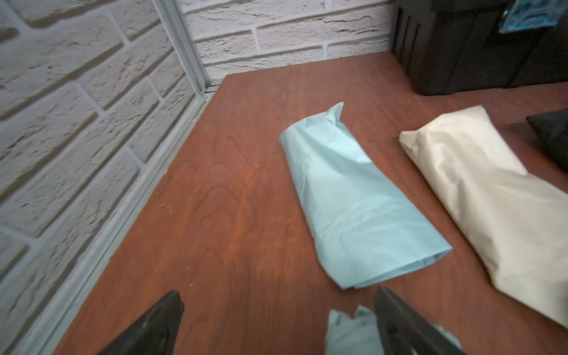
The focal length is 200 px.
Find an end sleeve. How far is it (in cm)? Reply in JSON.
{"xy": [353, 196], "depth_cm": 15.9}
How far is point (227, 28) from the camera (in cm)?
42.6
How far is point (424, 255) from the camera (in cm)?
12.7
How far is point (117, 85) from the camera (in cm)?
30.5
